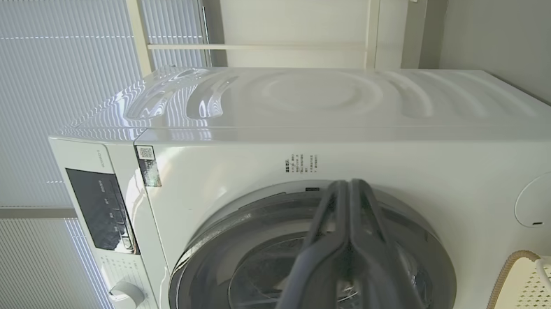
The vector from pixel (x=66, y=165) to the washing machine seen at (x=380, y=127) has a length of 42 cm.
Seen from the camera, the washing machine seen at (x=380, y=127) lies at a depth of 45 cm.
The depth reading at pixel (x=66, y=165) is 51 cm.
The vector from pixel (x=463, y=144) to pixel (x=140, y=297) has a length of 55 cm.
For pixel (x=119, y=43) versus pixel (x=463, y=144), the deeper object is pixel (x=119, y=43).
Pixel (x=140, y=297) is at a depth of 61 cm.
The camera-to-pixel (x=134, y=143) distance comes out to 47 cm.
